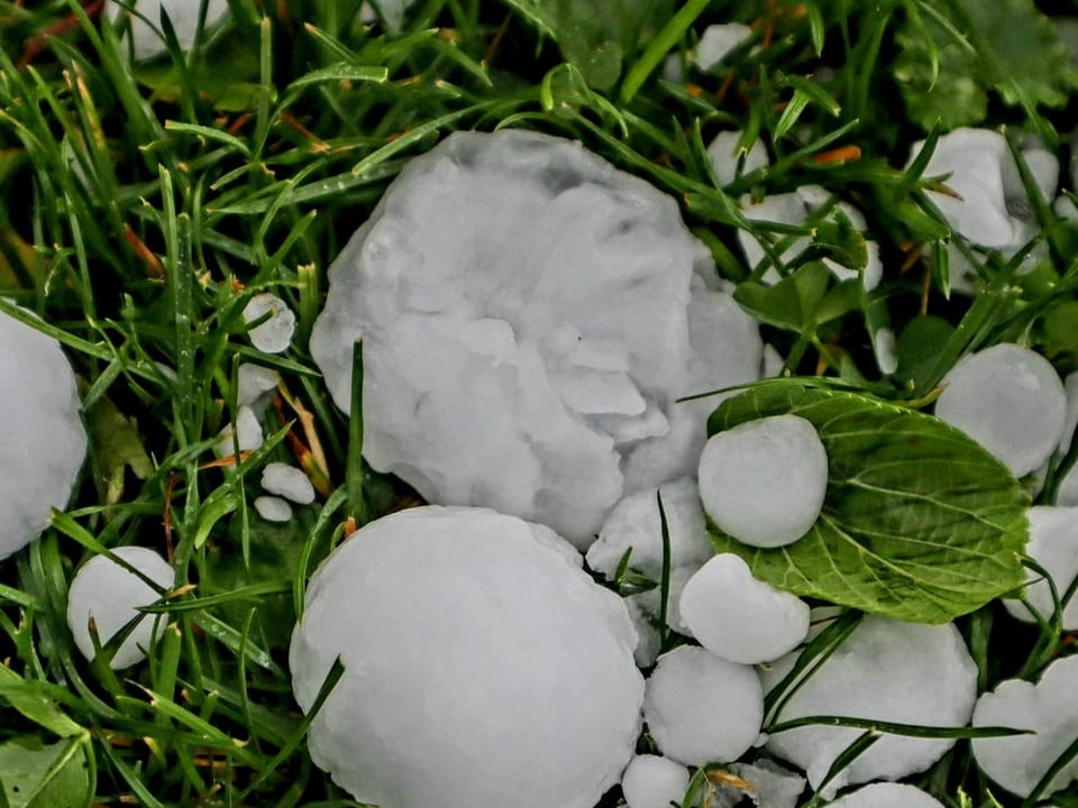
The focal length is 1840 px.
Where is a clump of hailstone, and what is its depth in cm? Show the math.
Pixel: (530, 329)
Endpoints: (341, 255), (712, 406)
Apparent size = √((712 − 341)² + (406 − 255)²) = 401 px
Actual size ≈ 6.5 cm
Distance from the camera = focal length × actual size ÷ apparent size = 1840 × 6.5 ÷ 401 = 29.8 cm
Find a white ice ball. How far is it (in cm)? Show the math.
Pixel: (1006, 404)
Endpoints: (957, 364), (1056, 446)
Apparent size = √((1056 − 957)² + (446 − 364)²) = 129 px
Actual size ≈ 2.1 cm
Distance from the camera = focal length × actual size ÷ apparent size = 1840 × 2.1 ÷ 129 = 30.0 cm
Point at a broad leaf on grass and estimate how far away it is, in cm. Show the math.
Pixel: (892, 511)
Endpoints: (712, 414), (1022, 580)
Apparent size = √((1022 − 712)² + (580 − 414)²) = 352 px
Actual size ≈ 5.5 cm
Distance from the camera = focal length × actual size ÷ apparent size = 1840 × 5.5 ÷ 352 = 28.8 cm
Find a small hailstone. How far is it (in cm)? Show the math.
Pixel: (878, 692)
Endpoints: (768, 749), (968, 657)
Apparent size = √((968 − 768)² + (749 − 657)²) = 220 px
Actual size ≈ 3.5 cm
Distance from the camera = focal length × actual size ÷ apparent size = 1840 × 3.5 ÷ 220 = 29.3 cm
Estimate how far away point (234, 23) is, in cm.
31.3
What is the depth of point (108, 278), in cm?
31.2
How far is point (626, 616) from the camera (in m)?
0.291
